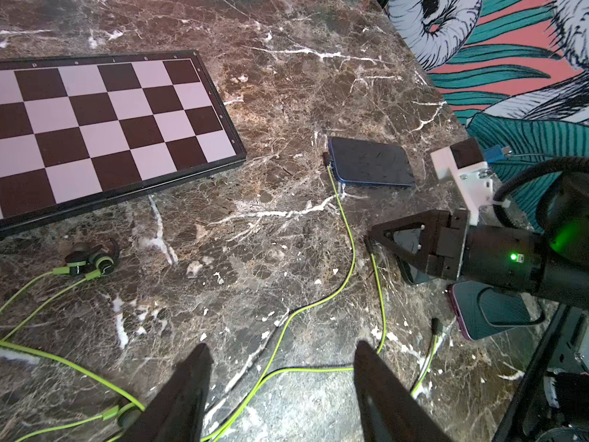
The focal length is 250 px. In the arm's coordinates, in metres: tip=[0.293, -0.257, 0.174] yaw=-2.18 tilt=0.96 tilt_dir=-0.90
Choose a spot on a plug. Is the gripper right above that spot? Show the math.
Plug: at (370, 244)
Spot straight below the gripper: (217, 345)
Error right in the image ≈ 0.190 m
Error up in the image ≈ 0.112 m
Image right, in the arm's axes = (cos(yaw), sin(yaw)) = (cos(-2.18), sin(-2.18)) = (-0.572, -0.820)
Image up, in the arm's axes = (-sin(yaw), cos(yaw)) = (0.820, -0.572)
Move = error right × image right + error up × image up = 0.190 × (-0.572, -0.820) + 0.112 × (0.820, -0.572) = (-0.017, -0.220) m
Target = tip + move = (0.293, -0.257) + (-0.017, -0.220) = (0.276, -0.477) m
Distance to move = √((-0.017)² + (-0.220)²) = 0.221 m
Lined up (within 0.02 m)? 0.221 ≥ 0.02, so no
